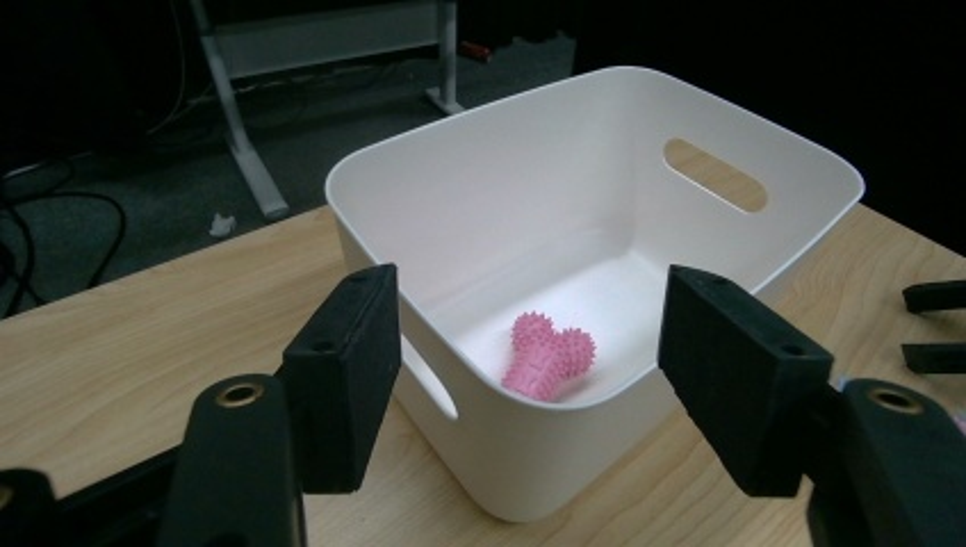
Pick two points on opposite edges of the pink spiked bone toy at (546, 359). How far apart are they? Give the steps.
True span ≈ 4.6 cm
Edges: (514, 347), (580, 373)
Span in pixels = √((580 - 514)² + (373 - 347)²) = 71 px
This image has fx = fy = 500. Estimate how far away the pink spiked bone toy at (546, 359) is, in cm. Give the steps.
Distance from the camera = focal length × true span / span in pixels = 500 × 4.6 / 71 = 32.4 cm
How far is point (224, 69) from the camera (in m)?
1.377
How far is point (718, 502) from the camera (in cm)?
29.1
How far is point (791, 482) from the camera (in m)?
0.074
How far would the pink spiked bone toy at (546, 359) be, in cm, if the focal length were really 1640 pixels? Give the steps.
Distance from the camera = focal length × true span / span in pixels = 1640 × 4.6 / 71 = 106.3 cm
